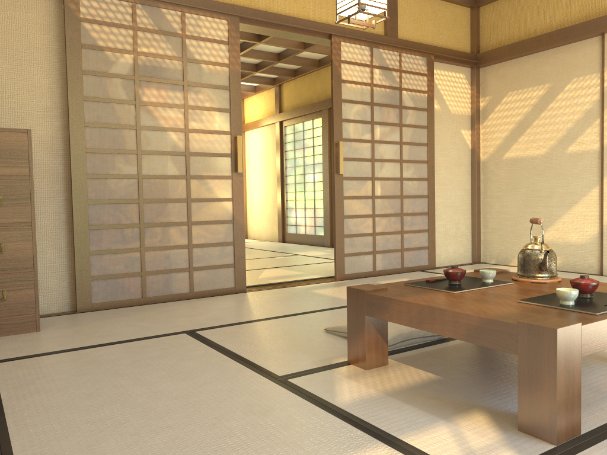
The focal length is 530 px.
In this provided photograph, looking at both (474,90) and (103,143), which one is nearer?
(103,143)

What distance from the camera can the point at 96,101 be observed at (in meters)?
3.71

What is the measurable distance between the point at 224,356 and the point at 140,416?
2.39ft

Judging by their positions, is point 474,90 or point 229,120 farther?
point 474,90

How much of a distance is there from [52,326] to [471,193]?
15.1 ft

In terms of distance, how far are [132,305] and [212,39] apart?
2.15 m

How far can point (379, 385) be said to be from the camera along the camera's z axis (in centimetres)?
208

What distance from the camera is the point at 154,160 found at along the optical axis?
3947mm

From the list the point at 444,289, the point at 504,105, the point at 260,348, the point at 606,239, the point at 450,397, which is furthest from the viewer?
the point at 504,105

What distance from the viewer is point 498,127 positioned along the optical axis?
5.83 meters

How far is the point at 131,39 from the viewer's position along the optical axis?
383cm

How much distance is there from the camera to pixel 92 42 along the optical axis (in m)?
3.68

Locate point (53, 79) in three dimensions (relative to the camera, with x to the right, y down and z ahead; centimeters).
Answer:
(-173, -103, 365)

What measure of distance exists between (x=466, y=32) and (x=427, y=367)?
478cm

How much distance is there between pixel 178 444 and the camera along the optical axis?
1613mm

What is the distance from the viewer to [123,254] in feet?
12.6

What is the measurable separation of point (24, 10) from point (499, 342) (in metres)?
3.61

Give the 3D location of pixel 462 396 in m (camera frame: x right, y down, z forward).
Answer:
(0.59, 0.63, 1.96)

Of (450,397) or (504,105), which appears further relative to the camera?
(504,105)

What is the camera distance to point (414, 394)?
77.9 inches

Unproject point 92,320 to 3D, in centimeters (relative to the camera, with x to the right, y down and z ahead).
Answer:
(-135, 60, 338)

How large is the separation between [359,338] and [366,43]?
3533 mm

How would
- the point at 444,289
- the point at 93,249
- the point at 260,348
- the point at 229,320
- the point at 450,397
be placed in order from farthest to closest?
1. the point at 93,249
2. the point at 229,320
3. the point at 260,348
4. the point at 444,289
5. the point at 450,397
